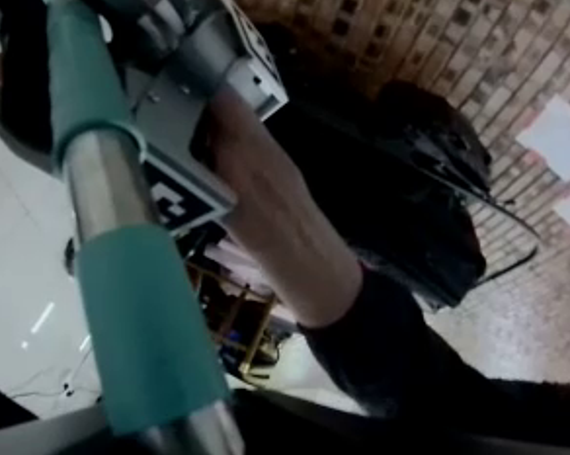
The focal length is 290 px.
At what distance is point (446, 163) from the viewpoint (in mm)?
665

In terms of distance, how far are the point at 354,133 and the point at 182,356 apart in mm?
660

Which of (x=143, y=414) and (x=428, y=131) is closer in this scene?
(x=143, y=414)

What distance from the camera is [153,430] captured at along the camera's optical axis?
0.06 metres

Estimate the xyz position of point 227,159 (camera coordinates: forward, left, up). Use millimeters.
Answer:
(170, 32, 41)

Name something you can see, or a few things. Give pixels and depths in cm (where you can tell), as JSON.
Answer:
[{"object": "teal grip sleeve", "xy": [129, 286], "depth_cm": 7.8}, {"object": "brick wall", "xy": [455, 16]}]

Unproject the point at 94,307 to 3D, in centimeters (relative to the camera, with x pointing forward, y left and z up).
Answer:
(7.5, 5.7, -2.4)

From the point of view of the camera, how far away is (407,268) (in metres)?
0.78

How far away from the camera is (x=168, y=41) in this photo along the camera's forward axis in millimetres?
132

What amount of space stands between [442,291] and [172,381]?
35.48 inches

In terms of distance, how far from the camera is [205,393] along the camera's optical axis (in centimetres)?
7.5

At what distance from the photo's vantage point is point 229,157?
0.558ft

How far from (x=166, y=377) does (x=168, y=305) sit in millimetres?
22

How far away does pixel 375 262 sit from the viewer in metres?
0.78

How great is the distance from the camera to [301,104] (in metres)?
0.63

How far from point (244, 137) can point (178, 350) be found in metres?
0.14
